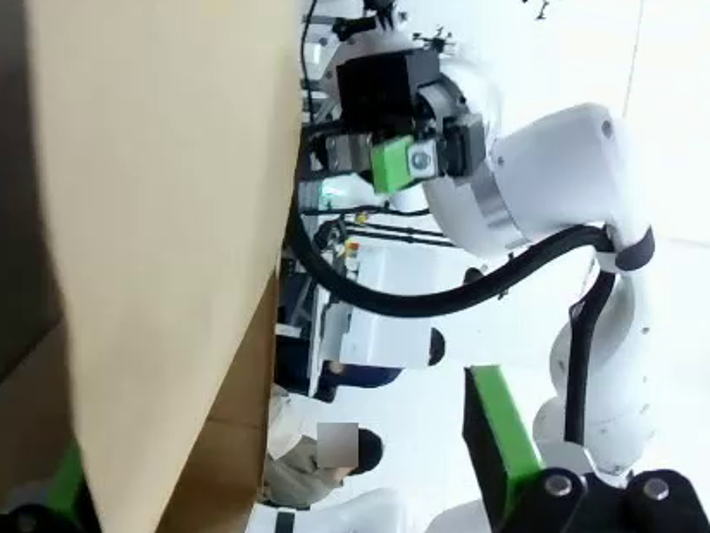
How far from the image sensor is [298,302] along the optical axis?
111.13 inches

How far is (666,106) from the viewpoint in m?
3.667

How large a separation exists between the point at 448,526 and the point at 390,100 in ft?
2.400

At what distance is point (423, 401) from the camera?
419.7 cm

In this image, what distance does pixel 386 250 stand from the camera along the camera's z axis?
2849mm

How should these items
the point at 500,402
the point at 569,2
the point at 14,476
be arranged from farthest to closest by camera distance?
the point at 569,2, the point at 14,476, the point at 500,402

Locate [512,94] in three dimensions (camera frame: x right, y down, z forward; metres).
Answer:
(1.015, -1.069, 3.771)

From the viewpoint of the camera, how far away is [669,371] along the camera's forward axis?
182.43 inches

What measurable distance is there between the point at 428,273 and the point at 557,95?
176.5 cm

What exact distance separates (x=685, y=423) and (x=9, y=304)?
4980 mm

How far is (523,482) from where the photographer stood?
11.1 cm

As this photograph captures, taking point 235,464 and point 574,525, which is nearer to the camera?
point 574,525

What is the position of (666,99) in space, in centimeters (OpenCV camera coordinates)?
(206.1, -104.2, 364.7)

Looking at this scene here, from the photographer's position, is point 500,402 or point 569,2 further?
point 569,2

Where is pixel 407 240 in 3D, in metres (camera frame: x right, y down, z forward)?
(0.246, -0.118, 2.897)

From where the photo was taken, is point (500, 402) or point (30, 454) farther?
point (30, 454)

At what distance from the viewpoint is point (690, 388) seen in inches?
179.89

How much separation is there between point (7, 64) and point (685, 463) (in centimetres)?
472.1

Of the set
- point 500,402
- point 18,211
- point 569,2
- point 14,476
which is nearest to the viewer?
point 500,402

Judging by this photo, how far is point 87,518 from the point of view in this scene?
0.336ft

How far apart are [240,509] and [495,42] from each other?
3.703 m

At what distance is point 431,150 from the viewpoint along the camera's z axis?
12.83 inches

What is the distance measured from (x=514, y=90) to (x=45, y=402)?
3.903 meters
